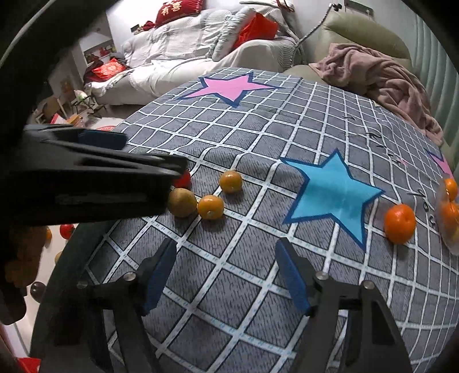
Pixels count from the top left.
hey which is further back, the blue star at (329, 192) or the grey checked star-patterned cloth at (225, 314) The blue star
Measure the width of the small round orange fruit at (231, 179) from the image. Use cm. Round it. About 2 cm
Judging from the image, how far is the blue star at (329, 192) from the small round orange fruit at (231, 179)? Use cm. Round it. About 10 cm
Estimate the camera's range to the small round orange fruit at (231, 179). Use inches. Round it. About 6 in
